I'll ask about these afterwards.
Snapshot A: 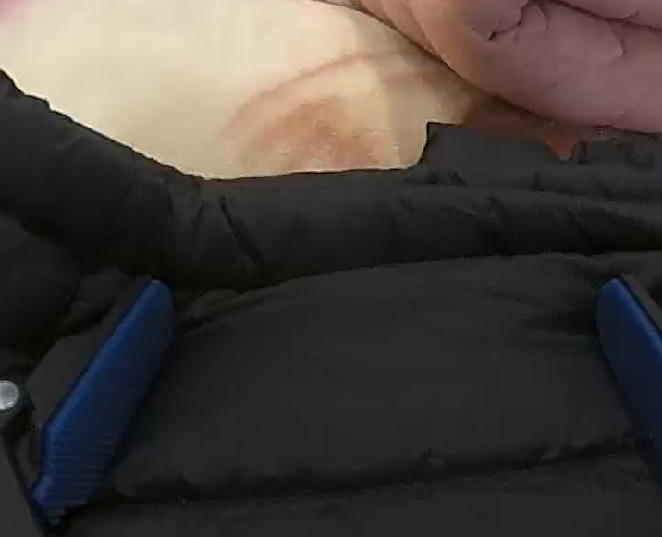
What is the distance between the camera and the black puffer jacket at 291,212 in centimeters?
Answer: 12.9
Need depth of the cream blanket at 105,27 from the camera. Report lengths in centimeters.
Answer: 21.1
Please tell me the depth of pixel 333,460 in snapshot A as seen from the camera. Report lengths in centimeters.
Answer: 10.5
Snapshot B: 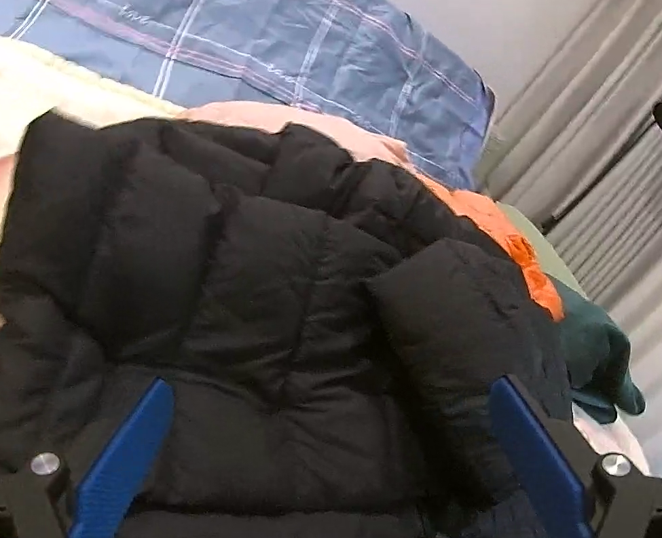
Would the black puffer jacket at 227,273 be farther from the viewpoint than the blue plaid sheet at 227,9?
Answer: Nope
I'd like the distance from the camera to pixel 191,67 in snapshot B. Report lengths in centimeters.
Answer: 76.6
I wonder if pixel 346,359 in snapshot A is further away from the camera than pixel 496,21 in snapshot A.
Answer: Nope
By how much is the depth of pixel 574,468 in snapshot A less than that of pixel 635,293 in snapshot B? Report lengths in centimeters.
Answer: 97.2
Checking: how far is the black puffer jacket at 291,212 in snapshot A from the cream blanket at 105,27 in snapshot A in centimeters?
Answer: 14.6
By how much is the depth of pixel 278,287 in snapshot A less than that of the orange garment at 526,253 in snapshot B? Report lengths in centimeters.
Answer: 40.1
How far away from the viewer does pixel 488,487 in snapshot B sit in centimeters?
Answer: 18.5
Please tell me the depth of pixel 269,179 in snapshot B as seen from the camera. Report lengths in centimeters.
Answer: 24.3
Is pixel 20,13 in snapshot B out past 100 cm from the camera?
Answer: Nope
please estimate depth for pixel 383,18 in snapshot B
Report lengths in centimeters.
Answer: 101.5
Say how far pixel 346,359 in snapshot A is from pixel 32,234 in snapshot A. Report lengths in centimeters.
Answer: 7.6
